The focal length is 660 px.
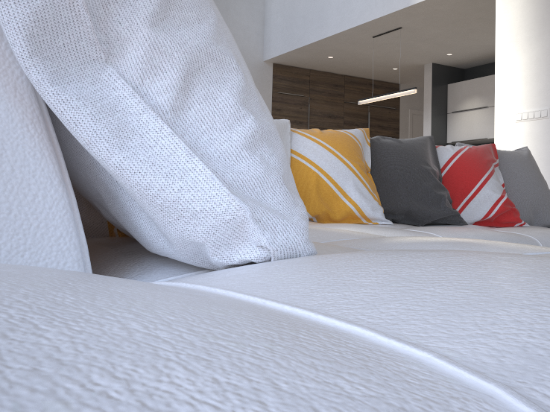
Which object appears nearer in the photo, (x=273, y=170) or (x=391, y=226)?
(x=273, y=170)

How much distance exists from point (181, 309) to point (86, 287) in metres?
0.05

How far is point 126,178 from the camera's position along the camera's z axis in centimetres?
54

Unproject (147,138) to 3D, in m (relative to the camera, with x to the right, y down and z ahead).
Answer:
(-0.11, -0.06, 0.56)

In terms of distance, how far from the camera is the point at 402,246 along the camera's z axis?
930 mm

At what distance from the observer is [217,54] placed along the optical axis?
61 centimetres

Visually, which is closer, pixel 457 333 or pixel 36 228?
pixel 457 333

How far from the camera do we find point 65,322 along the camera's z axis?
20cm

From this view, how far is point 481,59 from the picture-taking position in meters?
8.30

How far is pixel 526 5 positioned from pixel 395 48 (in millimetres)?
2934

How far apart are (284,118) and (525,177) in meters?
6.09

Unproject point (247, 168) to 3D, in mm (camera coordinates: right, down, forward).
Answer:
(-25, -34, 587)

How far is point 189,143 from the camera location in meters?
0.58

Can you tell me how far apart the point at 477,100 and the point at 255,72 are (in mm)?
2913

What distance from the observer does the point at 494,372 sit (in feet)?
0.73

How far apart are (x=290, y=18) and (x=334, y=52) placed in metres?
0.71

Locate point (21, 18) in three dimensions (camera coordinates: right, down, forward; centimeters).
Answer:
(-20, -15, 52)

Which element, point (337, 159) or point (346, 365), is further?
point (337, 159)

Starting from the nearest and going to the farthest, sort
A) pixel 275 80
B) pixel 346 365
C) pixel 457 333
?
pixel 346 365 < pixel 457 333 < pixel 275 80

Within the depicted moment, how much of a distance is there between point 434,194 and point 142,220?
7.13 feet

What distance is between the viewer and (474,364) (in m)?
0.23

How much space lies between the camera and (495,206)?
283 cm

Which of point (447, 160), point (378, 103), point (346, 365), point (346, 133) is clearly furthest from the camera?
point (378, 103)
